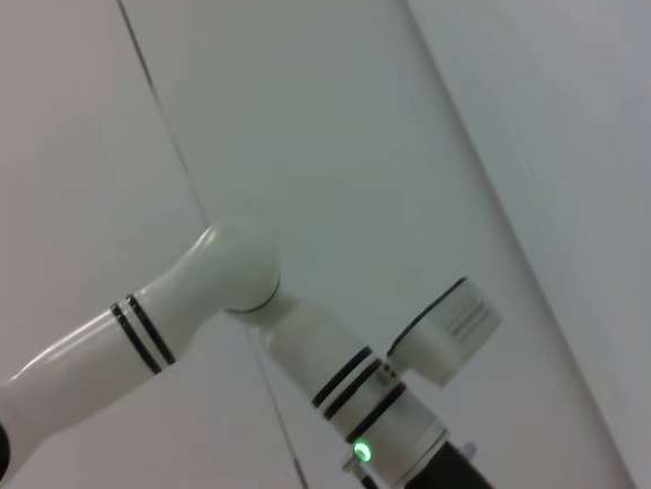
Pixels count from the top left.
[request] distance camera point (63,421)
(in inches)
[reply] Somewhere near 19.1 inches.
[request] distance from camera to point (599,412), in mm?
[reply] Somewhere near 915 millimeters.
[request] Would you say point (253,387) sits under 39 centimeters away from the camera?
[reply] no
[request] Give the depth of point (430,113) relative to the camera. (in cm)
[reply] 99.6 centimeters, roughly.
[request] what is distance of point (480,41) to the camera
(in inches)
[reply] 35.3 inches.
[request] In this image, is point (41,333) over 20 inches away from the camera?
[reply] yes
